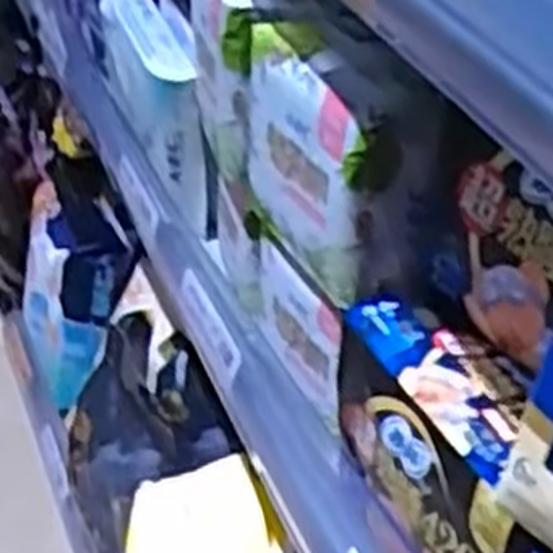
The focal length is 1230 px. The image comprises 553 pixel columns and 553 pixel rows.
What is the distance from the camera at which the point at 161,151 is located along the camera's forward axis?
728 mm

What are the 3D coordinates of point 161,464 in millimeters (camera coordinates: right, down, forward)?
(-71, 115, 756)

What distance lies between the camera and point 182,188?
0.714m

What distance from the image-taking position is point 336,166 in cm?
48.1

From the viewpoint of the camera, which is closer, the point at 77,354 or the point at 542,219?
the point at 542,219

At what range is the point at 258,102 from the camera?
1.782 feet

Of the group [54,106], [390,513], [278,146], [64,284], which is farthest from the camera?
[54,106]

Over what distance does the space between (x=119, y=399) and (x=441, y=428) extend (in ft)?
1.395

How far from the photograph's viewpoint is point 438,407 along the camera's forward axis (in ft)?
1.388

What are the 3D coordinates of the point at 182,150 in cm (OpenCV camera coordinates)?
(-5.0, -6.8, 69.5)

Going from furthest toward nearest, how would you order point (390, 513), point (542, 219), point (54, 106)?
point (54, 106) → point (390, 513) → point (542, 219)

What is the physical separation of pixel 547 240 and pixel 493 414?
0.062m

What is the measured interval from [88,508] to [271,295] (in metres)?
0.290

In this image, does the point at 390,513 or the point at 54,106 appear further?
the point at 54,106

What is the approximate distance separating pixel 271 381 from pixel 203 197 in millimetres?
134

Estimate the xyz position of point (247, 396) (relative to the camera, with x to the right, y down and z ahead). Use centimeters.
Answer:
(-1.5, 6.0, 61.7)

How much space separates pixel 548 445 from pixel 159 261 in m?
0.423

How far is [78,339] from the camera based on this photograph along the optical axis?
0.993m

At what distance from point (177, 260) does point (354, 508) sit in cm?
25.1

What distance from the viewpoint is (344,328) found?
49.5 centimetres

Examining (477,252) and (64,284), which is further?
(64,284)

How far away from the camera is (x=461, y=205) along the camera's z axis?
1.476 ft

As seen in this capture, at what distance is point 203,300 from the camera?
664 millimetres
